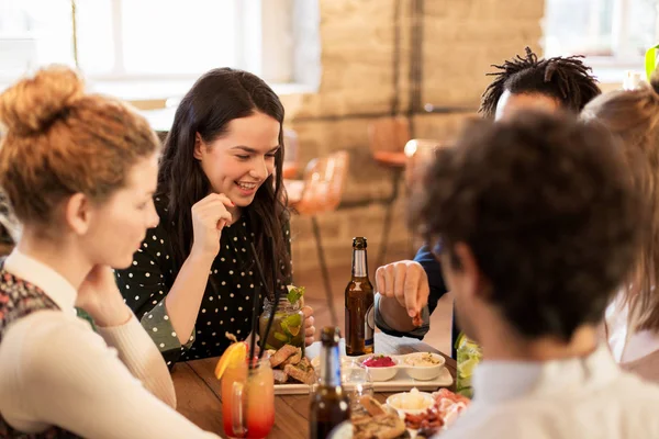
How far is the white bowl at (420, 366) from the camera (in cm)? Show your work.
Opposite edges: (401, 363), (444, 363)
Actual span ≈ 8.9 cm
Span in the image = 444 − 401 = 43 px
Focal length ≈ 810 px
Depth = focal length × actual span / span in the image = 810 × 8.9 / 43 = 167.7 cm
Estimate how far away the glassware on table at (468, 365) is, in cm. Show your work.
Opposite edges: (466, 335), (465, 396)
Actual span ≈ 11.5 cm
Span in the image = √((466 − 465)² + (396 − 335)²) = 61 px
Depth = focal length × actual span / span in the image = 810 × 11.5 / 61 = 152.7 cm
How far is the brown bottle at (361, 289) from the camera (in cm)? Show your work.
Opposite edges: (359, 236), (358, 355)
Actual span ≈ 26.2 cm
Span in the image = √((359 − 358)² + (355 − 236)²) = 119 px
Depth = focal length × actual span / span in the image = 810 × 26.2 / 119 = 178.3 cm
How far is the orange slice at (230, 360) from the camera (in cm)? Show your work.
Opposite edges: (215, 370), (247, 348)
Actual span ≈ 7.2 cm
Span in the image = √((247 − 215)² + (370 − 348)²) = 39 px
Depth = focal length × actual span / span in the image = 810 × 7.2 / 39 = 149.5 cm
